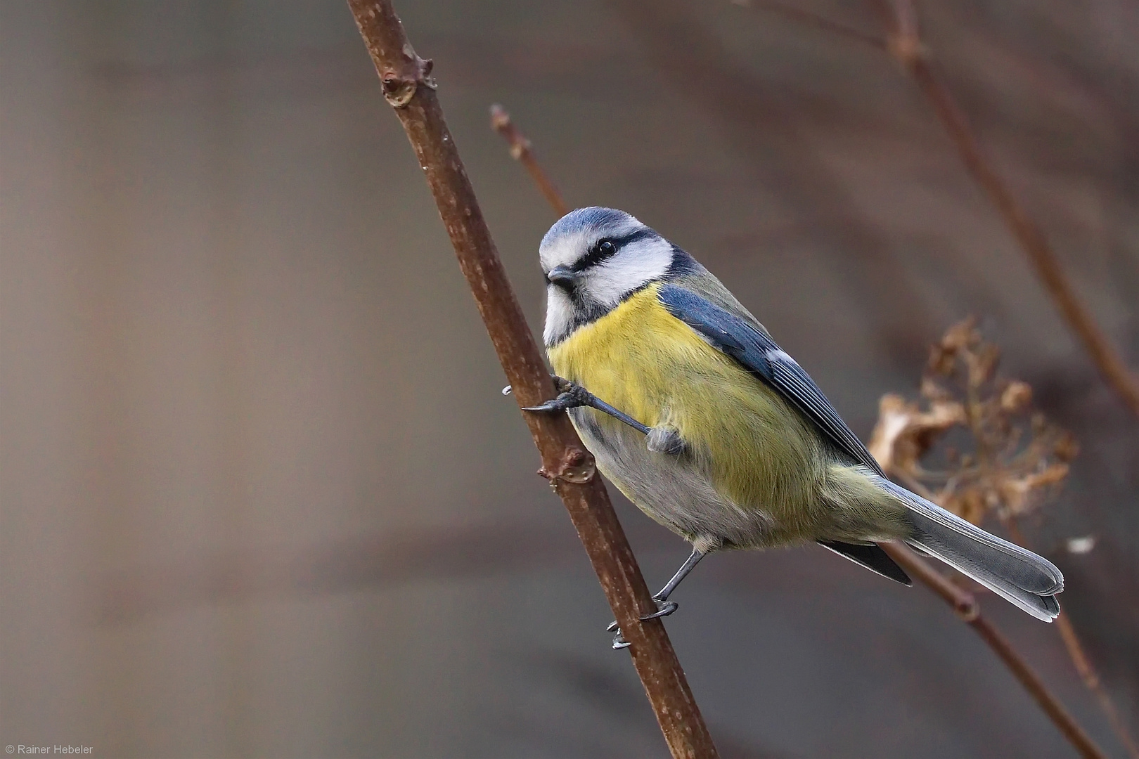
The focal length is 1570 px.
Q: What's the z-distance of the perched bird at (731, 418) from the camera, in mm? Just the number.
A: 272
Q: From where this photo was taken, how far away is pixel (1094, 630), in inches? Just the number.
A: 12.3
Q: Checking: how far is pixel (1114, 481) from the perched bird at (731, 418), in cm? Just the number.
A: 9.8
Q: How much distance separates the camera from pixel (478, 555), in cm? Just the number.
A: 33.9
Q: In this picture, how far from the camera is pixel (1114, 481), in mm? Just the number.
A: 322
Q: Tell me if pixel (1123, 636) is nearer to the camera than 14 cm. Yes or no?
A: no
